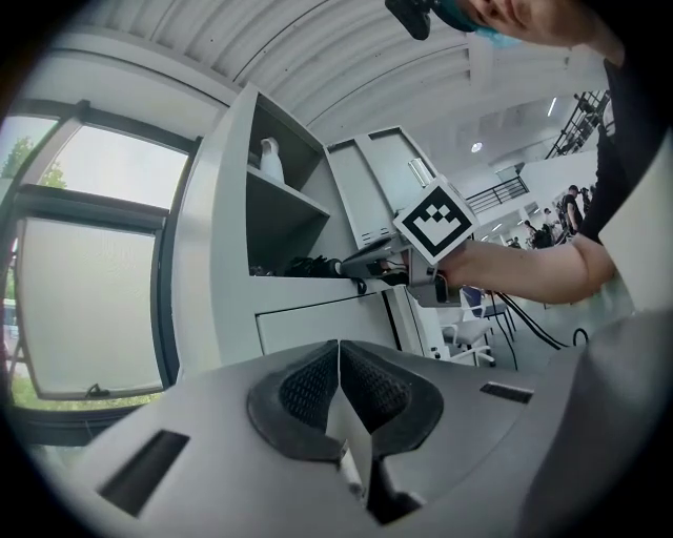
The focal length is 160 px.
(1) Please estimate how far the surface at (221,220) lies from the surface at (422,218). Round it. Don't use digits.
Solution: eighteen centimetres
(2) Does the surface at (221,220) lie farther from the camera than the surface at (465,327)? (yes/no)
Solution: no
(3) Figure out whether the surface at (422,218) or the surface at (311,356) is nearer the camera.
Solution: the surface at (311,356)
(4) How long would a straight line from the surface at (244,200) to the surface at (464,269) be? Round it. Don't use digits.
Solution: twenty-six centimetres
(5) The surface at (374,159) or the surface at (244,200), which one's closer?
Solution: the surface at (244,200)
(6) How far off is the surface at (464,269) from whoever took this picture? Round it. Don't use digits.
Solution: seventeen centimetres
